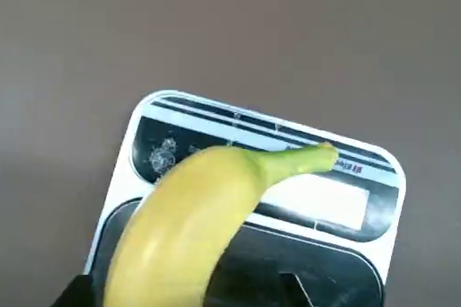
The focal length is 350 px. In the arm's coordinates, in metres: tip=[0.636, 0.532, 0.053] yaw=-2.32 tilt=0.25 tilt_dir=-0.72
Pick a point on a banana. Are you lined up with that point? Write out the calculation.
Banana: at (180, 232)
Going straight down, the gripper lands at: (188, 279)
Error right in the image ≈ 0.000 m
Error up in the image ≈ 0.023 m
Image right, in the arm's axes = (cos(yaw), sin(yaw)) = (cos(-2.32), sin(-2.32)) = (-0.681, -0.732)
Image up, in the arm's axes = (-sin(yaw), cos(yaw)) = (0.732, -0.681)
Move = error right × image right + error up × image up = 0.000 × (-0.681, -0.732) + 0.023 × (0.732, -0.681) = (0.017, -0.016) m
Goal = tip + move = (0.636, 0.532) + (0.017, -0.016) = (0.653, 0.516) m
Distance to move = √(0.017² + (-0.016)²) = 0.023 m
Lined up (within 0.02 m)? 0.023 ≥ 0.02, so no
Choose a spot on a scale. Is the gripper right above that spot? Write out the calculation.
Scale: at (323, 227)
Going straight down, the gripper lands at: (188, 279)
Error right in the image ≈ 0.069 m
Error up in the image ≈ 0.021 m
Image right, in the arm's axes = (cos(yaw), sin(yaw)) = (cos(-2.32), sin(-2.32)) = (-0.681, -0.732)
Image up, in the arm's axes = (-sin(yaw), cos(yaw)) = (0.732, -0.681)
Move = error right × image right + error up × image up = 0.069 × (-0.681, -0.732) + 0.021 × (0.732, -0.681) = (-0.032, -0.065) m
Goal = tip + move = (0.636, 0.532) + (-0.032, -0.065) = (0.604, 0.467) m
Distance to move = √((-0.032)² + (-0.065)²) = 0.072 m
Lined up (within 0.02 m)? 0.072 ≥ 0.02, so no
